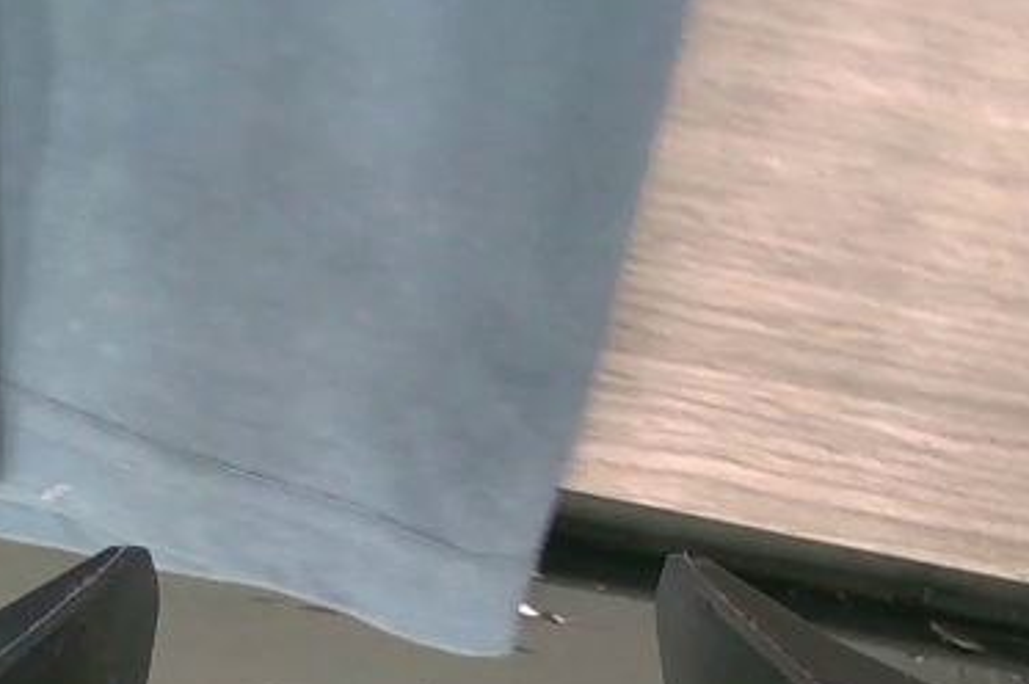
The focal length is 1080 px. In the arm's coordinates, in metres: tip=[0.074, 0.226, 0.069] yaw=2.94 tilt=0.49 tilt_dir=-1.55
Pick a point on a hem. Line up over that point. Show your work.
Hem: pixel (274, 503)
Where the gripper would land: (443, 431)
Gap right in the picture ≈ -0.033 m
Gap up in the picture ≈ -0.015 m
Picture right, in the arm's axes = (cos(yaw), sin(yaw)) = (cos(2.94), sin(2.94)) = (-0.980, 0.200)
Picture up, in the arm's axes = (-sin(yaw), cos(yaw)) = (-0.200, -0.980)
Move = gap right × picture right + gap up × picture up = -0.033 × (-0.980, 0.200) + (-0.015) × (-0.200, -0.980) = (0.035, 0.008) m
New position = tip + move = (0.074, 0.226) + (0.035, 0.008) = (0.109, 0.234) m
Length of the move = √(0.035² + 0.008²) = 0.036 m
Lined up to begin with (within 0.02 m)? 0.036 ≥ 0.02, so no
